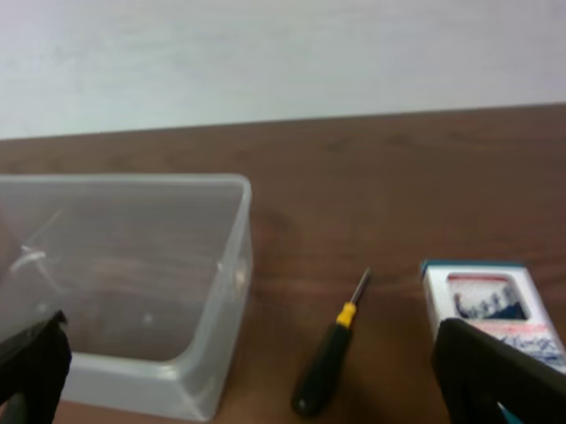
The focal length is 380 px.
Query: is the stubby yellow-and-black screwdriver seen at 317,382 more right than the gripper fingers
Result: Yes.
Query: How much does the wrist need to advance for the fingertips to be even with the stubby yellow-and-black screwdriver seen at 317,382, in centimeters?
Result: 13 centimeters forward.
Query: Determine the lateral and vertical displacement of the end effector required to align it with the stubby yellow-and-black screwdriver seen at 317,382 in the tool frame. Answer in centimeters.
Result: 5 centimeters right, 16 centimeters down.
